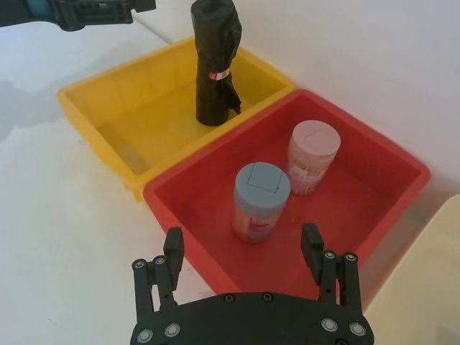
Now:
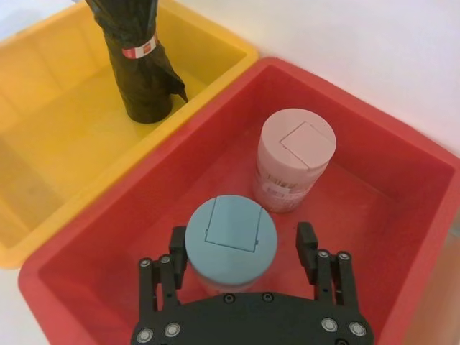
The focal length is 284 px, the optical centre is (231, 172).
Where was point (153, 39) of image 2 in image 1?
[228, 69]
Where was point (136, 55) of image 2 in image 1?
[217, 78]
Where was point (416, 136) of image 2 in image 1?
[397, 148]
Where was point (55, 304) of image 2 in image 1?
[164, 207]
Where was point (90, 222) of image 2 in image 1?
[184, 169]
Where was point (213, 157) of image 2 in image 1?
[255, 152]
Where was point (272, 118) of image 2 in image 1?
[301, 124]
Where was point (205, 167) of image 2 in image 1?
[249, 157]
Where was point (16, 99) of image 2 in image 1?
[125, 99]
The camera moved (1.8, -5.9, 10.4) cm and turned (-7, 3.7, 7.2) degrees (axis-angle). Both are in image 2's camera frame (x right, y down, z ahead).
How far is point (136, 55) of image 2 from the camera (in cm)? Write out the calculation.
Match in image 1: (217, 78)
Lens distortion: small
Corrected for the turn = (217, 78) rotated by (7, -3.7, -7.2) degrees = (183, 41)
Disparity in x = 183 − 136 = 47 px
Pixels from centre = 183 − 231 = -48 px
Depth = (focal length × move right − pixels from centre × move ahead) / disparity = (284 × 1.8 − (-48) × 10.4) / 47 = (511.2 − (-499.2)) / 47 = 1010.4 / 47 = 21.5 cm
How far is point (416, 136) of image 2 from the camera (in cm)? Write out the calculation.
Match in image 1: (397, 148)
Lens distortion: small
Corrected for the turn = (397, 148) rotated by (7, -3.7, -7.2) degrees = (370, 95)
Disparity in x = 370 − 416 = -46 px
Pixels from centre = 370 − 231 = 139 px
Depth = (focal length × move right − pixels from centre × move ahead) / disparity = (284 × 1.8 − 139 × 10.4) / (-46) = (511.2 − 1445.6) / (-46) = -934.4 / (-46) = 20.3 cm
